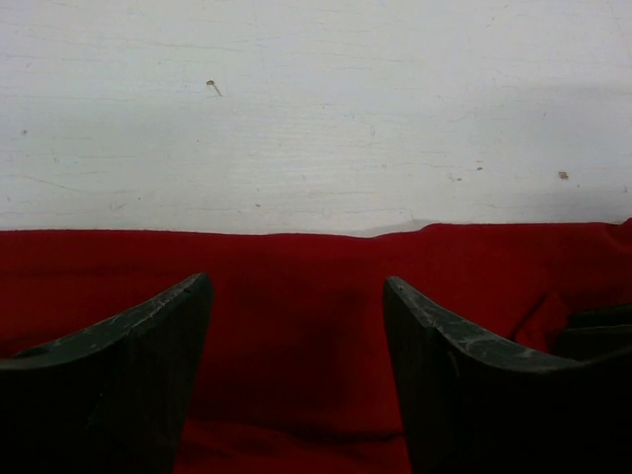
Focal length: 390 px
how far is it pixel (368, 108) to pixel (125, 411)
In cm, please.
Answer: I get 18.5 cm.
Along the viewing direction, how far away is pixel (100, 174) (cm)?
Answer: 17.9 cm, roughly.
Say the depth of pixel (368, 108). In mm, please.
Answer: Approximately 213 mm.
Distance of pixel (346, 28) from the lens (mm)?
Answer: Somewhere near 221 mm.
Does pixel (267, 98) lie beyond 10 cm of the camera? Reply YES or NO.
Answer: YES
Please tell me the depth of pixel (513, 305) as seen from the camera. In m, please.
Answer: I'd estimate 0.198 m.
